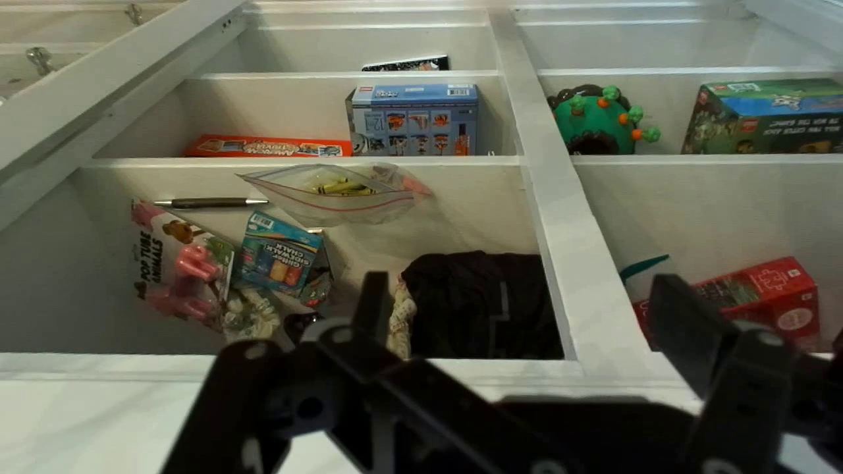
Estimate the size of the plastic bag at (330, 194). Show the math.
Actual span ~ 19.3 cm
Edges: (266, 196), (430, 193)
Span in pixels = sqrt((430 - 266)**2 + (196 - 193)**2) = 164 px
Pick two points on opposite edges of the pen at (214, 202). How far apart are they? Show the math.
Actual span ~ 13.8 cm
Edges: (155, 204), (268, 201)
Span in pixels = sqrt((268 - 155)**2 + (204 - 201)**2) = 113 px
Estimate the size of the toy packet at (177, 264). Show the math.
Actual span ~ 13.8 cm
Edges: (133, 251), (230, 281)
Span in pixels = sqrt((230 - 133)**2 + (281 - 251)**2) = 102 px
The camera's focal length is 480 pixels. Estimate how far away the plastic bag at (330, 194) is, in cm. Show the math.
Depth = focal length * actual span / span in pixels = 480 * 19.3 / 164 = 56.5 cm
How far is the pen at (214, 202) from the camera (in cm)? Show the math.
Depth = focal length * actual span / span in pixels = 480 * 13.8 / 113 = 58.6 cm
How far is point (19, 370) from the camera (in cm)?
27.0
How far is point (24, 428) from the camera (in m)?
0.23
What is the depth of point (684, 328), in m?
0.14
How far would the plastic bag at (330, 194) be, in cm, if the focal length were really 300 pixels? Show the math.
Depth = focal length * actual span / span in pixels = 300 * 19.3 / 164 = 35.3 cm
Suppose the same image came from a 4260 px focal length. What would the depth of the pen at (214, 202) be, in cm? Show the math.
Depth = focal length * actual span / span in pixels = 4260 * 13.8 / 113 = 520.2 cm
